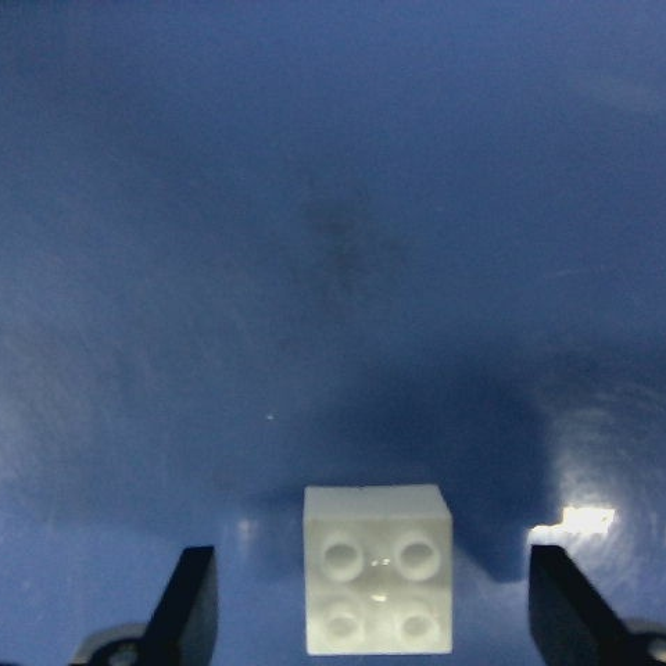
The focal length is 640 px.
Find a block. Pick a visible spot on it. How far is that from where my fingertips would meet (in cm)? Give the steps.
Where the fingertips would meet: at (376, 566), depth ≈ 16.0 cm
Block: at (376, 540), depth ≈ 14.3 cm
Ahead = object depth − fingertip depth = 14.3 − 16.0 = -1.7 cm
Right of the fingertips ≈ -0.1 cm
Down from the fingertips ≈ -1.2 cm
Straight-line distance = √(ahead² + right² + down²) = √((-1.7)² + (-0.1)² + (-1.2)²) = 2.1 cm
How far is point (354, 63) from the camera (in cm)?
15.0
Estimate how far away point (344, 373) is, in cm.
15.8
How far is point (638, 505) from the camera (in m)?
0.161
